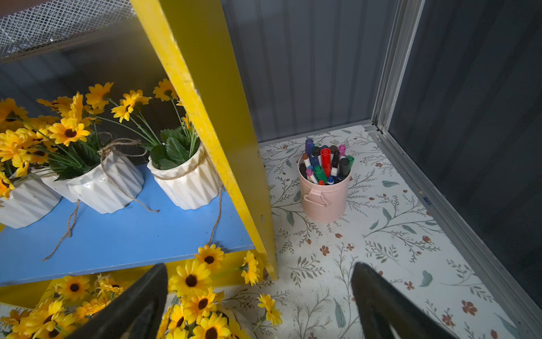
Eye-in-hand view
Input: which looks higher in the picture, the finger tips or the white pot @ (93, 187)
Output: In the picture, the white pot @ (93, 187) appears higher than the finger tips.
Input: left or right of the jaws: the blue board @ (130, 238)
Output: It's left for the blue board @ (130, 238).
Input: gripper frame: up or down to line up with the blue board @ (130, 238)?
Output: It's down in the gripper's frame.
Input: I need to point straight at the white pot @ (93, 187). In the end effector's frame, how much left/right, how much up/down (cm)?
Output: The gripper should go 26.9 cm to the left and 7.2 cm down.
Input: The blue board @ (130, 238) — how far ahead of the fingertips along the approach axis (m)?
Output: 0.153 m more.
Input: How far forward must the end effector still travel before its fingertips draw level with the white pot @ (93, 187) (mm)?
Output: That'd be 187 mm.
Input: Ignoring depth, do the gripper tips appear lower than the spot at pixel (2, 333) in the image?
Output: No.
